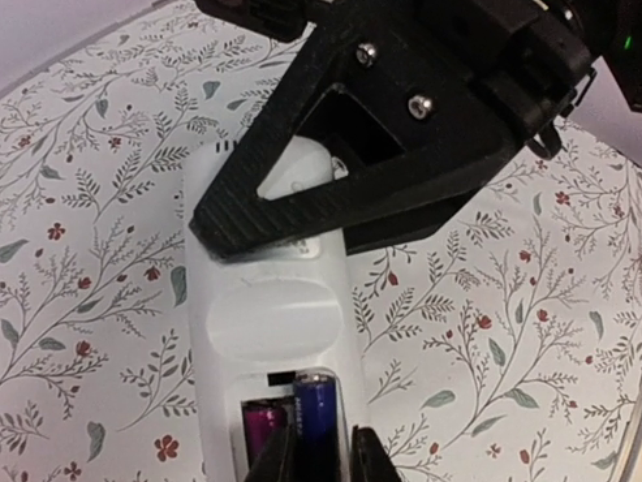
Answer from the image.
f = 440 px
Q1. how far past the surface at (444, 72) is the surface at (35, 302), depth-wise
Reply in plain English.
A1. Behind the surface at (444, 72), at a greater camera distance, sits the surface at (35, 302), by 7.3 inches.

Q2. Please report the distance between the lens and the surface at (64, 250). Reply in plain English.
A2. Relative to the camera, the surface at (64, 250) sits at a depth of 12.6 inches.

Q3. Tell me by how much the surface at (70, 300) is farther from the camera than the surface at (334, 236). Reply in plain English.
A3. The depth of the surface at (70, 300) exceeds that of the surface at (334, 236) by 7.1 inches.

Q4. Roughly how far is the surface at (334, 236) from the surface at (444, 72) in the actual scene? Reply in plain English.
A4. The segment joining the surface at (334, 236) and the surface at (444, 72) has a length of 2.1 inches.

